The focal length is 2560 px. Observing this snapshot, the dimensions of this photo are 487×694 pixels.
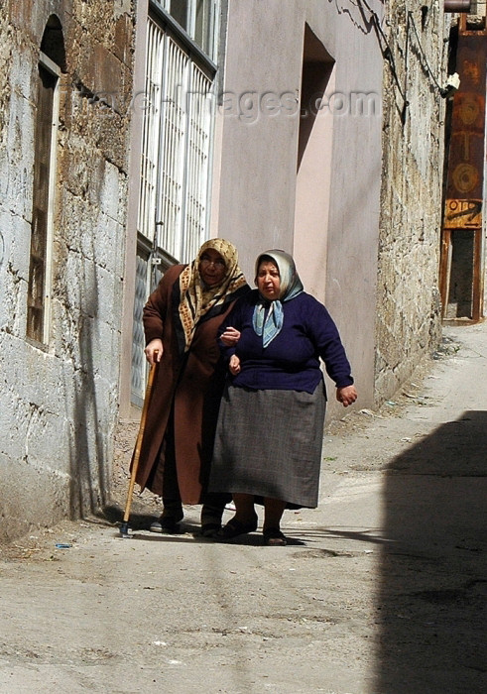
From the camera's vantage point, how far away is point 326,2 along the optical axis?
22882 mm

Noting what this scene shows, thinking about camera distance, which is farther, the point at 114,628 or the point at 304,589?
the point at 304,589

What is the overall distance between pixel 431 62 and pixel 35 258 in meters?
20.9

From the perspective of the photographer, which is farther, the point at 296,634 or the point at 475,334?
the point at 475,334

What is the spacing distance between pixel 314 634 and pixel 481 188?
29.8 meters

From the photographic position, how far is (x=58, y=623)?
8.74m

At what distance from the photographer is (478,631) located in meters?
9.15

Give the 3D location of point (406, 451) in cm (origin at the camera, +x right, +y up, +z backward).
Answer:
(133, -86, -2090)

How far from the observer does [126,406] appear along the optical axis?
52.0ft

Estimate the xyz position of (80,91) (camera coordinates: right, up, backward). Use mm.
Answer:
(-829, 1301, -13019)

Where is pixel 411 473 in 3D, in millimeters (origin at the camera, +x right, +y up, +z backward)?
(1229, -927, -18733)

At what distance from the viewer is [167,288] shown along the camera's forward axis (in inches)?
524

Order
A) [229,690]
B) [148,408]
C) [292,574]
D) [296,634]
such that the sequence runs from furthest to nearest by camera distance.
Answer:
[148,408] > [292,574] > [296,634] > [229,690]

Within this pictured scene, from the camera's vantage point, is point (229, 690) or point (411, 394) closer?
point (229, 690)

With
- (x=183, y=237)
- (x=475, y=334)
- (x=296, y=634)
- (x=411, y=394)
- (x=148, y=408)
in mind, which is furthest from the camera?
(x=475, y=334)

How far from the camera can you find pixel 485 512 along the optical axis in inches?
597

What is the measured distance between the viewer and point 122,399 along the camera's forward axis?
51.4 feet

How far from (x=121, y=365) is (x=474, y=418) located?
372 inches

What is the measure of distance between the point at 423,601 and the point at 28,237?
2.75m

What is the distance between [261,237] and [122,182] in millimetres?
6020

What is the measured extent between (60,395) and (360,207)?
1262 cm

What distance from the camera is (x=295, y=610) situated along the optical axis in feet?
31.5

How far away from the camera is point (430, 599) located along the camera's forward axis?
10.1 metres
